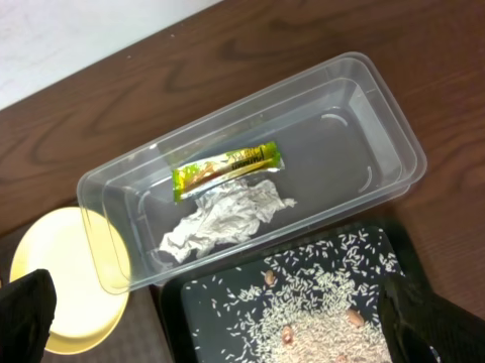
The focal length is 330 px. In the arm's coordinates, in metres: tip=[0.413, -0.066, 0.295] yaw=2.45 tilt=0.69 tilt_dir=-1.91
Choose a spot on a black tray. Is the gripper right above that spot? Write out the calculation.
Black tray: pixel (220, 270)
Where the gripper would land: (285, 263)
Error right in the picture ~ -0.076 m
Error up in the picture ~ -0.010 m
Picture right, in the arm's axes = (cos(yaw), sin(yaw)) = (cos(2.45), sin(2.45)) = (-0.770, 0.638)
Picture up, in the arm's axes = (-sin(yaw), cos(yaw)) = (-0.638, -0.770)
Move = error right * picture right + error up * picture up = -0.076 * (-0.770, 0.638) + (-0.010) * (-0.638, -0.770) = (0.065, -0.041) m
Goal = tip + move = (0.413, -0.066) + (0.065, -0.041) = (0.478, -0.107) m
Distance to move = sqrt(0.065**2 + (-0.041)**2) = 0.077 m
Lined up (within 0.02 m)? 0.077 >= 0.02, so no
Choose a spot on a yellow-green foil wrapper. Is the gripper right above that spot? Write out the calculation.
Yellow-green foil wrapper: pixel (211, 170)
Where the gripper would land: (285, 263)
Error right in the picture ~ -0.081 m
Error up in the picture ~ 0.108 m
Picture right, in the arm's axes = (cos(yaw), sin(yaw)) = (cos(2.45), sin(2.45)) = (-0.770, 0.638)
Picture up, in the arm's axes = (-sin(yaw), cos(yaw)) = (-0.638, -0.770)
Move = error right * picture right + error up * picture up = -0.081 * (-0.770, 0.638) + 0.108 * (-0.638, -0.770) = (-0.007, -0.135) m
Goal = tip + move = (0.413, -0.066) + (-0.007, -0.135) = (0.406, -0.201) m
Distance to move = sqrt((-0.007)**2 + (-0.135)**2) = 0.135 m
Lined up (within 0.02 m)? 0.135 >= 0.02, so no
